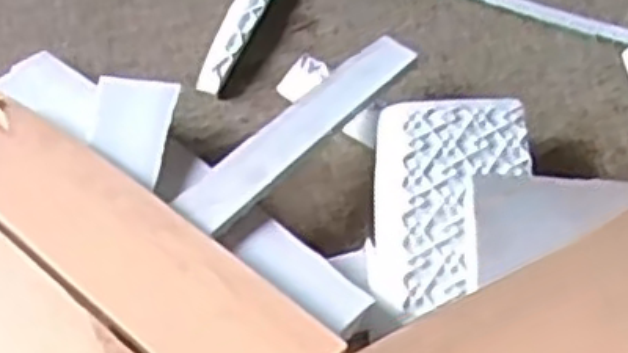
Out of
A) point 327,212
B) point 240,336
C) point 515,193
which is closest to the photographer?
point 240,336

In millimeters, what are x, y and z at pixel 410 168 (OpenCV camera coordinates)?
(55, -4, 558)

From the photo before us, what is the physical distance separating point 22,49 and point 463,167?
11.98 inches

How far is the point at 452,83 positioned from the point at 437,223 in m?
0.131

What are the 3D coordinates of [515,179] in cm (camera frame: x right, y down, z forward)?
(10.9, 0.2, 53.0)

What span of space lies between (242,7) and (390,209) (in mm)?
188

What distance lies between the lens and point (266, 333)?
0.475 meters

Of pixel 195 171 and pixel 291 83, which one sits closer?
pixel 195 171

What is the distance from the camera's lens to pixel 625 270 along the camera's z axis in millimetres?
483

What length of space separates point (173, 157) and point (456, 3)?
23.1cm

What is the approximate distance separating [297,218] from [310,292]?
8.3cm

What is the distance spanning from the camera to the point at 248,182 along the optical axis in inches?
21.52

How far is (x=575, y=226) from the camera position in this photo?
19.92 inches

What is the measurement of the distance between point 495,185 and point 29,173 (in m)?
0.262

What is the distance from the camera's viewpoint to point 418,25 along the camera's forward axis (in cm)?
65.6

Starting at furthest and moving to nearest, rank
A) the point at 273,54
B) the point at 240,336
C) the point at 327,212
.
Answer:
1. the point at 273,54
2. the point at 327,212
3. the point at 240,336

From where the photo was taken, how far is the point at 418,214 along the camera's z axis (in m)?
0.546

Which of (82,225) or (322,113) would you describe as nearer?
(82,225)

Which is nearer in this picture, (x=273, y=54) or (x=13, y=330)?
(x=13, y=330)

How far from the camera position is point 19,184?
1.754 feet

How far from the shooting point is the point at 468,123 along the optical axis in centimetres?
57.4

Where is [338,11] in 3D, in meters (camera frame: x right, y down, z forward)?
(0.016, -0.113, 0.664)

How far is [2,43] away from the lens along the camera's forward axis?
64.0cm
